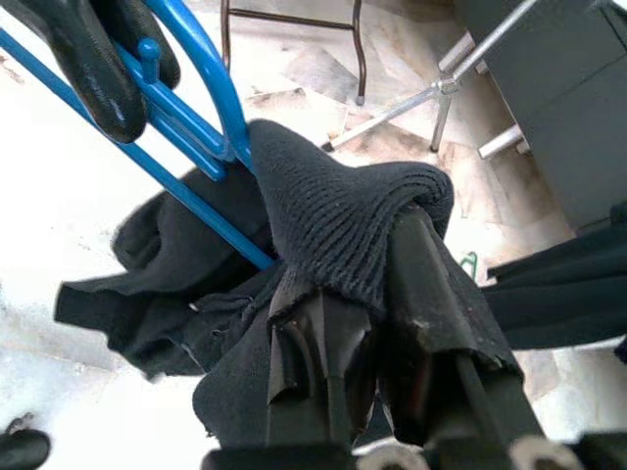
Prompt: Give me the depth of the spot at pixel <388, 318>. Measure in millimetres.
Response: Depth: 60 millimetres.

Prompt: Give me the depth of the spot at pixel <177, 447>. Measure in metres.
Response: Estimated at 0.744 metres.

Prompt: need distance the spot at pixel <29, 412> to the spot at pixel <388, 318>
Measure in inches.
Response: Close to 33.1 inches.

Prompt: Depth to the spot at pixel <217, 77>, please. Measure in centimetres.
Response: Estimated at 11.0 centimetres.

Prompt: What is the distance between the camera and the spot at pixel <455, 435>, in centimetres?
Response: It's roughly 6.8 centimetres from the lens.

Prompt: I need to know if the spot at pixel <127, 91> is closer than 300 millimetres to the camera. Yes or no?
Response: yes

